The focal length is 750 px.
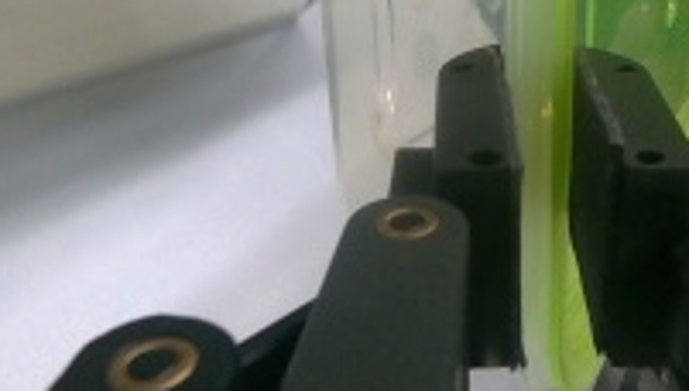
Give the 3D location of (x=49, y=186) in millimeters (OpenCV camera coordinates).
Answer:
(-111, -4, 312)

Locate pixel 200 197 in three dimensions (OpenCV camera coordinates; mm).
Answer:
(-62, 0, 354)

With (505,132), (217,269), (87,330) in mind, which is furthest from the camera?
(217,269)

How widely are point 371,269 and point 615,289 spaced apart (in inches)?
1.28

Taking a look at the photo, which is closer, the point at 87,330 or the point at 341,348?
the point at 341,348

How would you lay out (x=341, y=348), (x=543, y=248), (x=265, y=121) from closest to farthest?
1. (x=341, y=348)
2. (x=543, y=248)
3. (x=265, y=121)

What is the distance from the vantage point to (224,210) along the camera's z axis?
36.0 centimetres

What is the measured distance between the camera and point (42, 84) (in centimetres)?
31.3

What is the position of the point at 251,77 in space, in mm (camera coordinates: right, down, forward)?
(-47, -63, 406)

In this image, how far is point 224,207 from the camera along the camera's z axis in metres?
0.36

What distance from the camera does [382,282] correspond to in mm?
68

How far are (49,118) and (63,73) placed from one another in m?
0.02

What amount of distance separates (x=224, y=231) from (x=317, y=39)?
0.505ft

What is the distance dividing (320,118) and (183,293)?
140mm

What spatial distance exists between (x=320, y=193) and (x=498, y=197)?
323mm

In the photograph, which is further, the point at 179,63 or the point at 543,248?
the point at 179,63

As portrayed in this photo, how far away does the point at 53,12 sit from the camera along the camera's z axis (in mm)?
328

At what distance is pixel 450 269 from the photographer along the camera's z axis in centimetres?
6.9

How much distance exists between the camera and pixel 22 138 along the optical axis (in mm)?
313

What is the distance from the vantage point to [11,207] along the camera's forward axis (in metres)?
0.30

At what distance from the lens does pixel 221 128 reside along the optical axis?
14.87 inches

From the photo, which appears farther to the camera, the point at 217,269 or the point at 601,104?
the point at 217,269

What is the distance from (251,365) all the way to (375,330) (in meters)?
0.01
